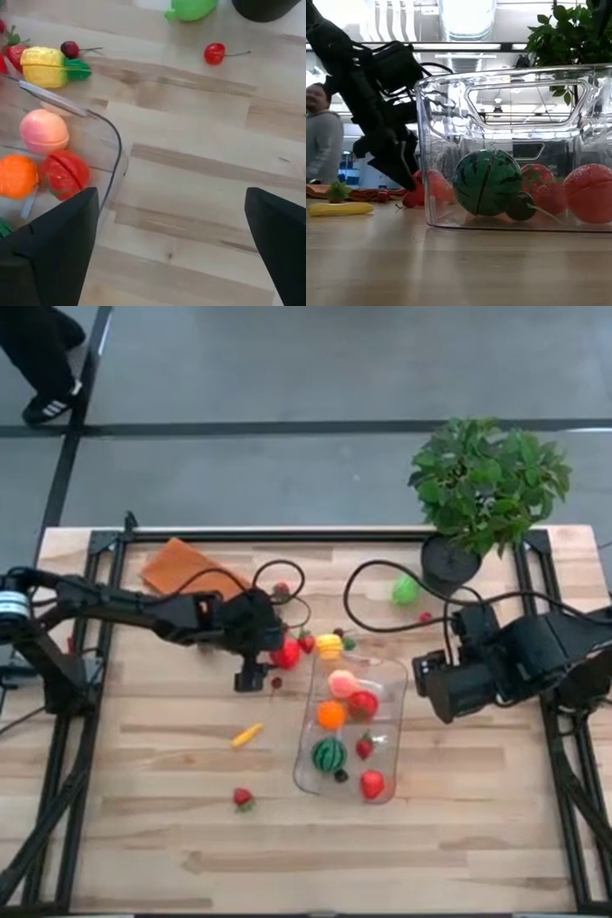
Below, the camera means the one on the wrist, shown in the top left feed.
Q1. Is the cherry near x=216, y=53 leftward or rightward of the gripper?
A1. right

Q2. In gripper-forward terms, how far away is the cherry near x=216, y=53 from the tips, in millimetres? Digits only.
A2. 254

